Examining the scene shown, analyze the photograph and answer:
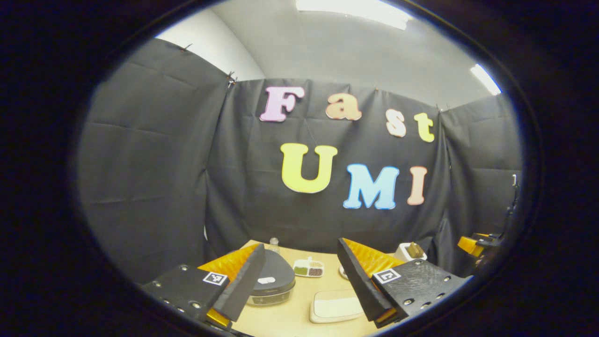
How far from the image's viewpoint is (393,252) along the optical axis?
2.733 ft

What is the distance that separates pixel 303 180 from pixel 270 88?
83.5 cm

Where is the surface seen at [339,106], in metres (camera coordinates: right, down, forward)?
(0.258, -0.517, 0.909)

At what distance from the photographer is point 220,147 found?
932 millimetres

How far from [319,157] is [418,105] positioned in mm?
1007

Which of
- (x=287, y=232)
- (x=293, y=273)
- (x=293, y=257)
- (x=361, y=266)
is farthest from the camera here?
(x=287, y=232)

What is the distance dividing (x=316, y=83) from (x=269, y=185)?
928 millimetres

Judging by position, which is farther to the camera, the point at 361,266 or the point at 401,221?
the point at 401,221

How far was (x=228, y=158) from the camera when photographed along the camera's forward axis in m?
0.93

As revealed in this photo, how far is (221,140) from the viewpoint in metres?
0.94

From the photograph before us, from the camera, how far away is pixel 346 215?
2.878ft

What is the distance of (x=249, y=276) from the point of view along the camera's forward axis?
0.09 metres

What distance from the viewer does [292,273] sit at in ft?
1.49

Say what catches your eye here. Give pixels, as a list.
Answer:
- rice cooker (273, 280)
- desk (289, 318)
- pale board (335, 306)

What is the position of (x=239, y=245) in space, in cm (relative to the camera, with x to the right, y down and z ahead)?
(-45.7, 60.3, 91.5)

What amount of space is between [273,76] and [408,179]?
7.880ft

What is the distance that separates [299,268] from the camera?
0.66 metres

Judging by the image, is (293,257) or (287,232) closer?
(293,257)
